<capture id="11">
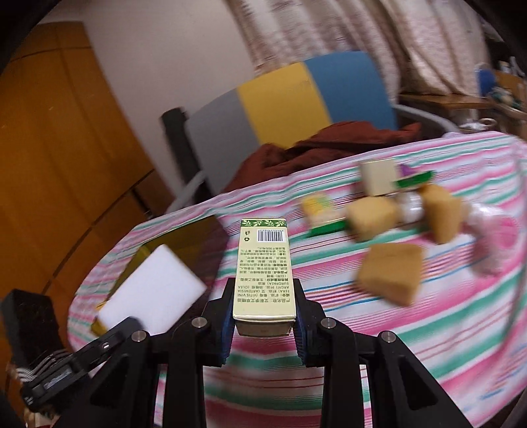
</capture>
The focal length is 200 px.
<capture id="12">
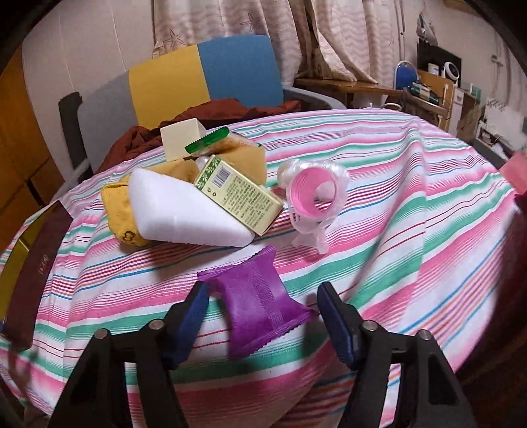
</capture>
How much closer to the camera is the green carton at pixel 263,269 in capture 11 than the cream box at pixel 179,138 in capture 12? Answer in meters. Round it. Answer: 0.12m
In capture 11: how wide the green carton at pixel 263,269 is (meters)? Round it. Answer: ~0.03m
